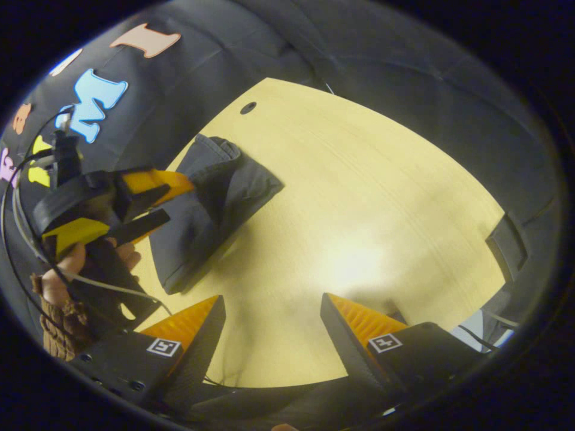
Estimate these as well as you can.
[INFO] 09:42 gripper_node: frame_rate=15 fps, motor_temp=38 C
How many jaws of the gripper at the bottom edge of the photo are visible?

Two jaws of that gripper are visible.

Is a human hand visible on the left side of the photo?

Yes, it is.

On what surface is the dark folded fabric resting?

The dark folded fabric is resting on the pale yellow wooden tabletop.

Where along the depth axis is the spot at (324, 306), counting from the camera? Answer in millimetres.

141 mm

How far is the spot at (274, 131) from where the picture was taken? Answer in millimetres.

355 mm

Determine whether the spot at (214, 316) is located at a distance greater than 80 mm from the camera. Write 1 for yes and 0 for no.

1

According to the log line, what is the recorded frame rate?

15 fps

